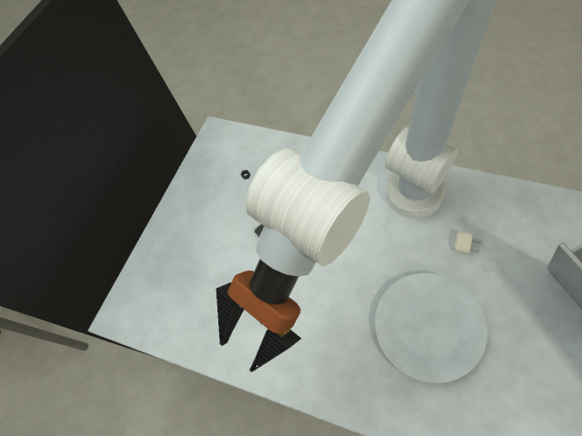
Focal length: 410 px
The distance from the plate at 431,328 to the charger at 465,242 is 18 cm.
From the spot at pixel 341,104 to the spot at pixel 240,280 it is 24 cm.
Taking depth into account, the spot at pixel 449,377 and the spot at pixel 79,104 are 86 cm apart.
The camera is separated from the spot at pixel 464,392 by 69 cm.
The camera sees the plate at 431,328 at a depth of 75 cm.
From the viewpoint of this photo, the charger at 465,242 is 79 cm away.
